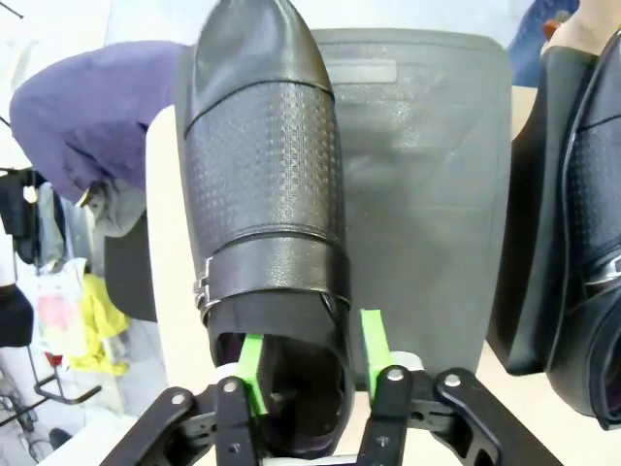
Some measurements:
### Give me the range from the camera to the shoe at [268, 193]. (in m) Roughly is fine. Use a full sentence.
The range from the camera to the shoe at [268, 193] is 0.11 m.

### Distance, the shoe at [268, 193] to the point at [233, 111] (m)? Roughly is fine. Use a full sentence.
The vector from the shoe at [268, 193] to the point at [233, 111] has a length of 0.03 m.

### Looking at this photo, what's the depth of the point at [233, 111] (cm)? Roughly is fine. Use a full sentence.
The camera is separated from the point at [233, 111] by 12 cm.

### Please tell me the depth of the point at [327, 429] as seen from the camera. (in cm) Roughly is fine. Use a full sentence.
The distance between the lens and the point at [327, 429] is 13 cm.

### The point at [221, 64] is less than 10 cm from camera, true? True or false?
false

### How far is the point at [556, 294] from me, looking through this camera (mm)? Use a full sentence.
Seen from the camera, the point at [556, 294] lies at a depth of 215 mm.

